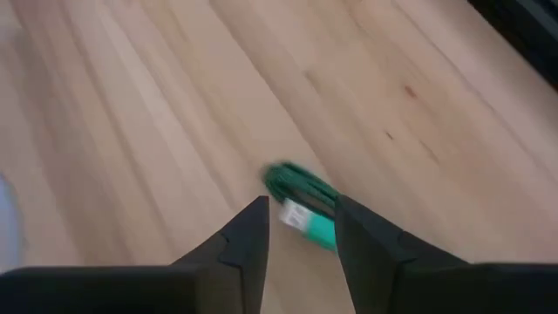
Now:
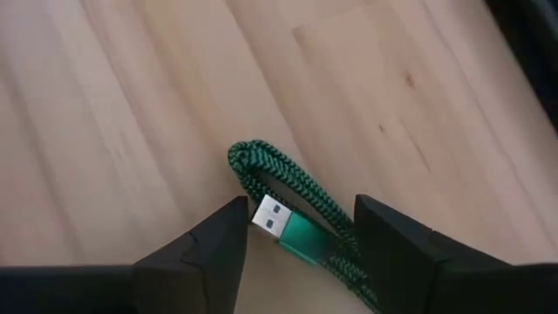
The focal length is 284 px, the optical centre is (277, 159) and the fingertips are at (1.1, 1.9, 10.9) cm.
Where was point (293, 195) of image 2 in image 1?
[312, 199]
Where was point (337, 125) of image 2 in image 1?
[350, 137]
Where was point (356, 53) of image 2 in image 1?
[359, 79]
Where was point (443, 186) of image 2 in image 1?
[455, 176]
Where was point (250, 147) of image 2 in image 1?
[279, 168]
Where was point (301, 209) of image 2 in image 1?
[320, 208]
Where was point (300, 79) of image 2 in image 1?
[314, 107]
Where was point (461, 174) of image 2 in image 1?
[473, 164]
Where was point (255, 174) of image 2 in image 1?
[283, 186]
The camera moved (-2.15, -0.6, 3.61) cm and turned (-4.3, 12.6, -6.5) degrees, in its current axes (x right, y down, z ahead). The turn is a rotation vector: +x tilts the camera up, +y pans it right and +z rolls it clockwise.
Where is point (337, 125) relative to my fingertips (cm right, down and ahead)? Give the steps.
Match in image 1: (350, 137)
Lens distortion: small
Without the rotation = (350, 137) rotated by (4.3, -12.6, 6.5) degrees = (290, 121)
Parallax in x = 290 - 337 = -47 px
Pixels from centre = 290 - 277 = 13 px
Depth = (focal length * move right - pixels from centre * move ahead) / parallax = (284 * (-2.15) - 13 * 3.61) / (-47) = (-610.6 - 46.93) / (-47) = -657.53 / (-47) = 14.0 cm
Right of the camera = (x - centre x) * depth / focal length = (337 - 277) * 14.0 / 284 = 3.0 cm
Down from the camera = (y - centre y) * depth / focal length = (125 - 159) * 14.0 / 284 = -1.7 cm
From the fingertips = (right, down, depth) - fingertips = (3.0, -1.7, 14.0) - (1.1, 1.9, 10.9) = (1.9, -3.6, 3.1) cm
Is that point where the fingertips would close? no
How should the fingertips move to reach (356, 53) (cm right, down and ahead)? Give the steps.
Match in image 1: (359, 79)
Lens distortion: small
Without the rotation = (359, 79) rotated by (4.3, -12.6, 6.5) degrees = (305, 66)
Parallax in x = 305 - 356 = -51 px
Pixels from centre = 305 - 277 = 28 px
Depth = (focal length * move right - pixels from centre * move ahead) / parallax = (284 * (-2.15) - 28 * 3.61) / (-51) = (-610.6 - 101.08) / (-51) = -711.68 / (-51) = 14.0 cm
Right of the camera = (x - centre x) * depth / focal length = (356 - 277) * 14.0 / 284 = 3.9 cm
Down from the camera = (y - centre y) * depth / focal length = (53 - 159) * 14.0 / 284 = -5.2 cm
From the fingertips = (right, down, depth) - fingertips = (3.9, -5.2, 14.0) - (1.1, 1.9, 10.9) = (2.8, -7.1, 3.1) cm
Is that point where the fingertips would close? no
